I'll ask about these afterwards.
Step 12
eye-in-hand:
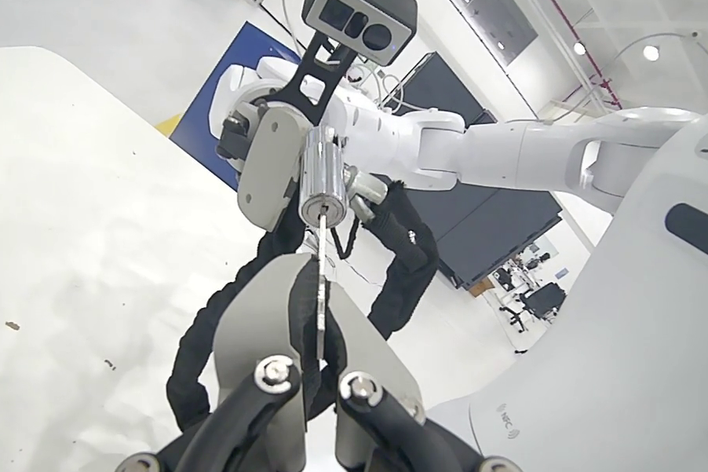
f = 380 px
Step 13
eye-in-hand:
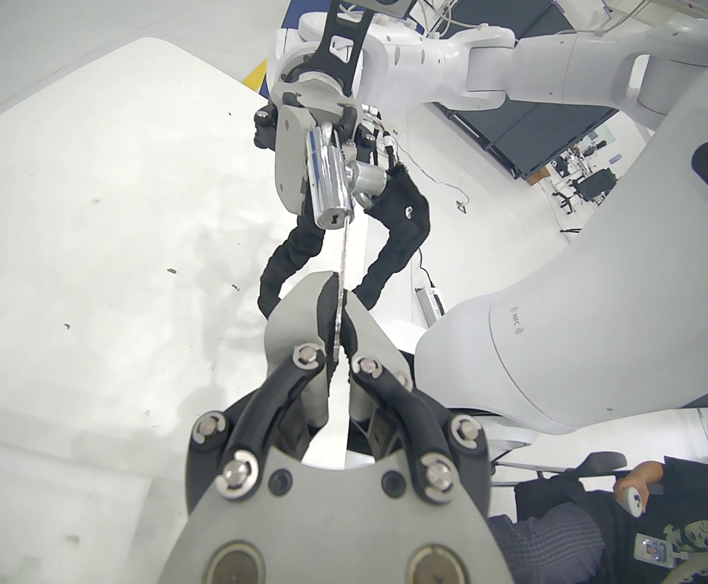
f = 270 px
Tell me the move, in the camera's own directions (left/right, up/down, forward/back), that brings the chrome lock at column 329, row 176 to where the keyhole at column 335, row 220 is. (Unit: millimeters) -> right: 3; down: 19; forward: 5
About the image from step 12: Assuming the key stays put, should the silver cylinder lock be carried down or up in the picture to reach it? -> down
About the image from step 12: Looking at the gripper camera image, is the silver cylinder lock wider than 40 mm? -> nope
